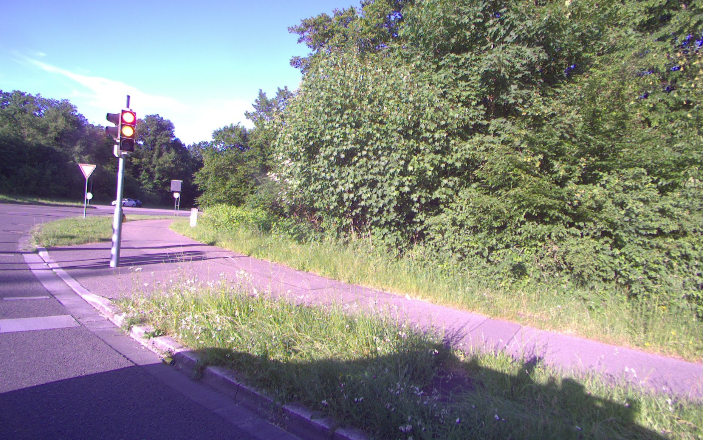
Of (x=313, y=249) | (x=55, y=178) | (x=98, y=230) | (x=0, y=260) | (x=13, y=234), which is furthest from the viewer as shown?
(x=55, y=178)

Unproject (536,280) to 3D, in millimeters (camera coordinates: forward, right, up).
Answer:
(7542, 3757, -1191)

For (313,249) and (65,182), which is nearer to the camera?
(313,249)

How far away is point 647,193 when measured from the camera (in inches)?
267

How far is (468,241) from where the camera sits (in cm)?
892

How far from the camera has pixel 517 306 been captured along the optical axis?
7053mm

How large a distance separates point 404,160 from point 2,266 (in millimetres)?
8743

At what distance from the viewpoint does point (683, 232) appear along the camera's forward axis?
6.63 m

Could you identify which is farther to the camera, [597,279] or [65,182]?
[65,182]

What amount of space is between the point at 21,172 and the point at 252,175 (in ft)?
154

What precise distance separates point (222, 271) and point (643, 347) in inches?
310

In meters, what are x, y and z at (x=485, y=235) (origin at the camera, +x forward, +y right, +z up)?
(8.80, 3.15, -0.34)

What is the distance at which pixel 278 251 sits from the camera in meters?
10.7

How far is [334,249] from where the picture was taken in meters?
11.1

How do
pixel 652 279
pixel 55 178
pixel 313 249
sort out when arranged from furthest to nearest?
pixel 55 178 → pixel 313 249 → pixel 652 279

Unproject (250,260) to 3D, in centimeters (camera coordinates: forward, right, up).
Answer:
(1052, -285, -109)

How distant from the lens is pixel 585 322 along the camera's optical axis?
6.14 m

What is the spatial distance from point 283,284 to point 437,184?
458 cm

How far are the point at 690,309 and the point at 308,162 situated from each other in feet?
30.4

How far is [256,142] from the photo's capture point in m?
29.1

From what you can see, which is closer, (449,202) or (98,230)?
(449,202)

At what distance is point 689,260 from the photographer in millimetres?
6745

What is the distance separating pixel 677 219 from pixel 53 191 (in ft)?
248
